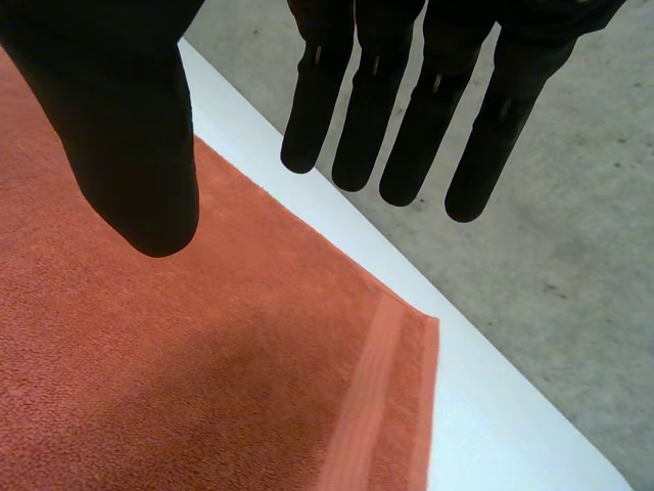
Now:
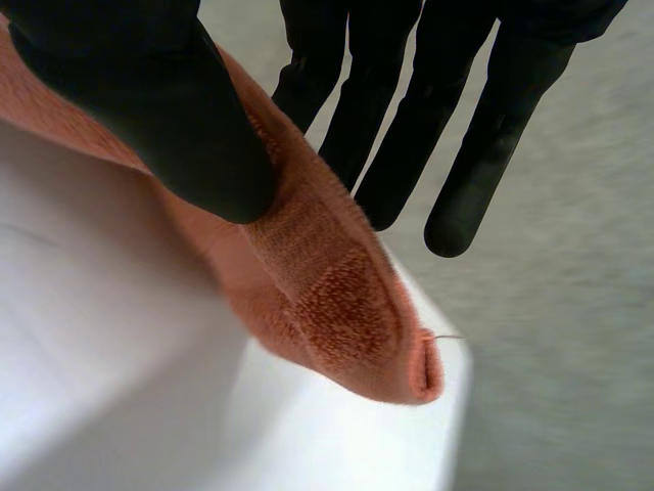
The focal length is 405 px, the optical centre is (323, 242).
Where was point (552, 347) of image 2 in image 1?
out of view
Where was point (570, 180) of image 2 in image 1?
out of view
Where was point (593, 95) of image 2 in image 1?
out of view
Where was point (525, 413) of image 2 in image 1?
out of view
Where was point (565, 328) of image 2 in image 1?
out of view
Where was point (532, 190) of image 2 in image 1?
out of view
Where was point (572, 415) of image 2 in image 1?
out of view
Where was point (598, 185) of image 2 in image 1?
out of view
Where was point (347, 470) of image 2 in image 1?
out of view
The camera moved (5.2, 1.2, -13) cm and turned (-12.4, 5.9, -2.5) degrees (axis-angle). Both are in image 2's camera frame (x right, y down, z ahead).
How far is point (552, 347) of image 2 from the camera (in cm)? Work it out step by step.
Same point in image 1: out of view, so can't triangulate
Estimated depth: about 64.5 cm
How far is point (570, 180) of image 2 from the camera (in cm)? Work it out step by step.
Same point in image 1: out of view, so can't triangulate
Estimated depth: about 57.0 cm
